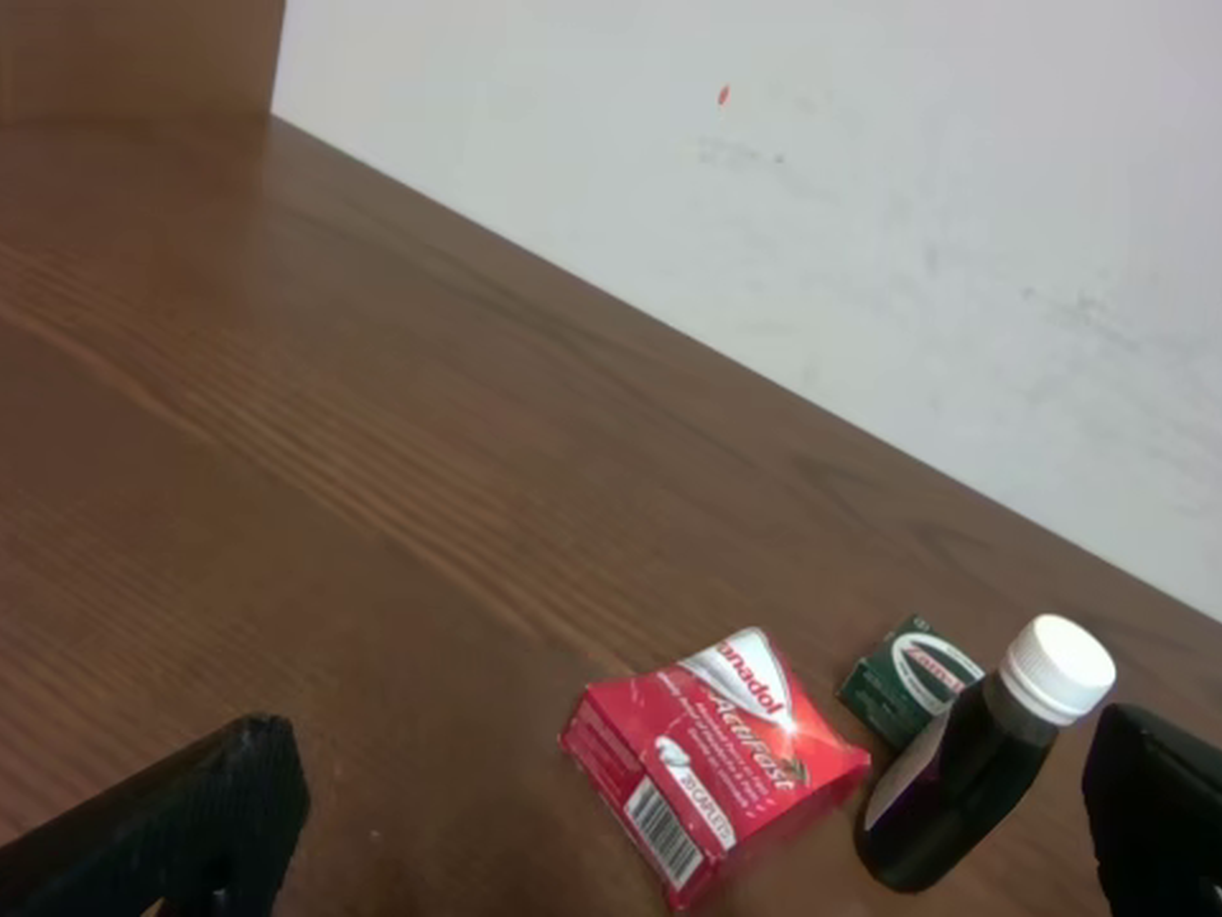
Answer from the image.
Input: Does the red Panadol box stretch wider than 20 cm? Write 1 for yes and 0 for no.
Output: 0
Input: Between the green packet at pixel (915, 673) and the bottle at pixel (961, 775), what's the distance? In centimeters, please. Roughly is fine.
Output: Best guess: 9 cm.
